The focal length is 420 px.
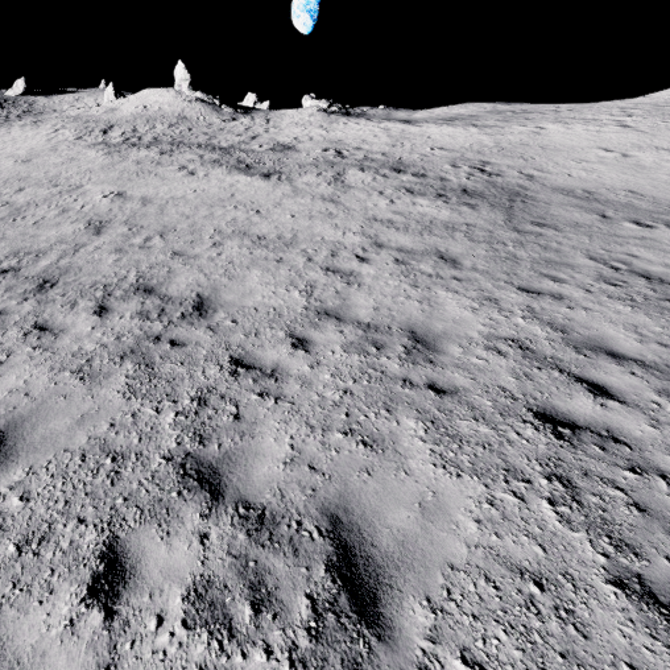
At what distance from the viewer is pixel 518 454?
15.0 feet

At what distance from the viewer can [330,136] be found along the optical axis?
93.2 ft

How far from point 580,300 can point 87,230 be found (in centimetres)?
1331

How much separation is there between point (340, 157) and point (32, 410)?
19709 mm

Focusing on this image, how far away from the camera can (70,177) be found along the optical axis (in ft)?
62.8

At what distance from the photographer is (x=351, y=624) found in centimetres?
303

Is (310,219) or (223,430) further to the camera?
(310,219)

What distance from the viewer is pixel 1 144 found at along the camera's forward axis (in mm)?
29084

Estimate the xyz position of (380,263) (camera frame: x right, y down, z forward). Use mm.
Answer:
(1042, -1696, 9993)

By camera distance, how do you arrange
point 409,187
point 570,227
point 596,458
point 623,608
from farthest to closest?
1. point 409,187
2. point 570,227
3. point 596,458
4. point 623,608

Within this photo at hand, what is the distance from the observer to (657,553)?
359 centimetres

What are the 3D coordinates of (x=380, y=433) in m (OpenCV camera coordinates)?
(0.50, 1.11, 4.84)

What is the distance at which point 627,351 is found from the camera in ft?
21.5

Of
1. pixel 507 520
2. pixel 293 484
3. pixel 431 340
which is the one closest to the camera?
pixel 507 520

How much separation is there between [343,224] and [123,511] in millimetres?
10299

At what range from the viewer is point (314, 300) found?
27.0 ft

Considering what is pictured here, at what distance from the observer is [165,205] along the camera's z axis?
1486 centimetres

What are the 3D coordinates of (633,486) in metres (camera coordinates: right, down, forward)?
(2.83, 1.43, 4.22)

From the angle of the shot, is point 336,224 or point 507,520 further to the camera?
point 336,224

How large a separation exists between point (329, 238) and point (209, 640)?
10047 millimetres

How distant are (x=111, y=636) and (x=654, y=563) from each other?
4.16m

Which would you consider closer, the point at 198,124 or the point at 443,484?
the point at 443,484

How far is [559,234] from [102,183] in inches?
699
